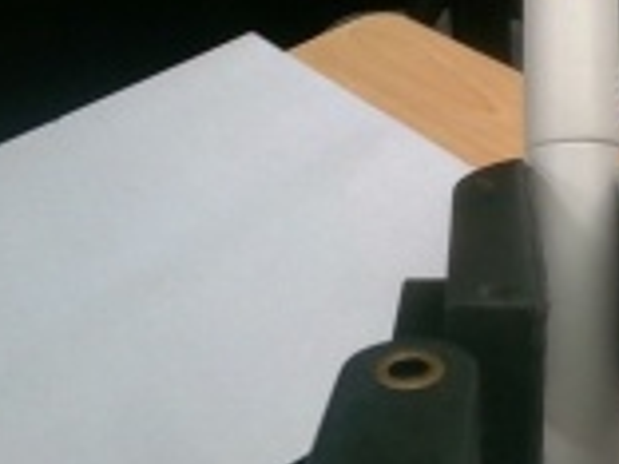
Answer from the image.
Could you figure out which of the spot at pixel (188, 454) and the white marker at (577, 128) is farther away? -> spot at pixel (188, 454)
Can you tell how far the spot at pixel (247, 184) is from the camera, in inches? A rough figure will do. Just the number. -> 17
What distance is the spot at pixel (121, 17) from the camera at, in inches? A rough figure will do. Just the number. -> 39
Depth of the spot at pixel (454, 105) from the viewer, in inches? A rough figure will do. Just the number. -> 19
How far into the scene is the spot at pixel (93, 354), counting from the camera, in inches? A rough figure will do. Just the number. -> 14
How far into the scene is the spot at pixel (601, 303), counting from the camera, in inches? A rough figure will do. Just the number. -> 3
distance camera the spot at pixel (136, 315)
In inches, please. A rough figure will do. Just the number. -> 15
